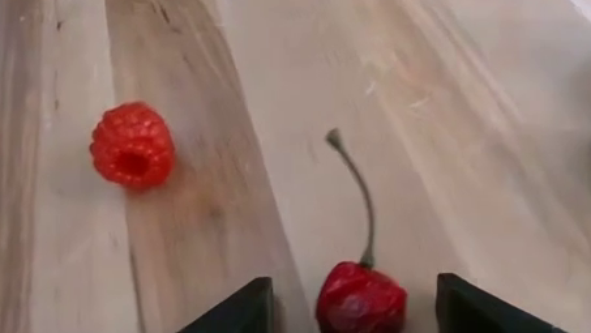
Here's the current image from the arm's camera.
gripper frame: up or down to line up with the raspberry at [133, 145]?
It's up.
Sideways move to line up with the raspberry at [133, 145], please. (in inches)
For the raspberry at [133, 145]: 2.4 inches left.
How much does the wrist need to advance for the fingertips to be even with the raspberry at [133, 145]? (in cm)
Around 2.1 centimetres to go.
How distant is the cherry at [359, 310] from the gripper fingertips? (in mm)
The cherry at [359, 310] is 13 millimetres away.
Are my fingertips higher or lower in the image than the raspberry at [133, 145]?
In the image, the fingertips appear lower than the raspberry at [133, 145].
